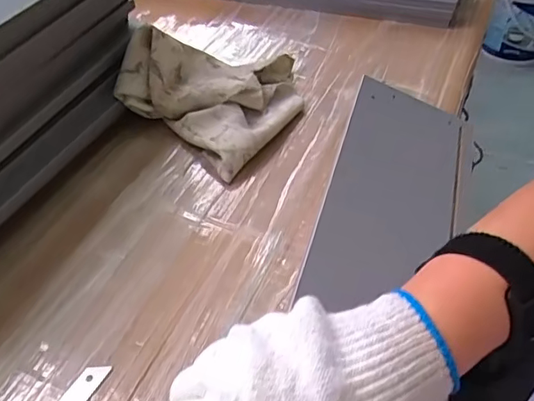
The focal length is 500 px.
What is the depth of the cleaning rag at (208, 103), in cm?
56.4
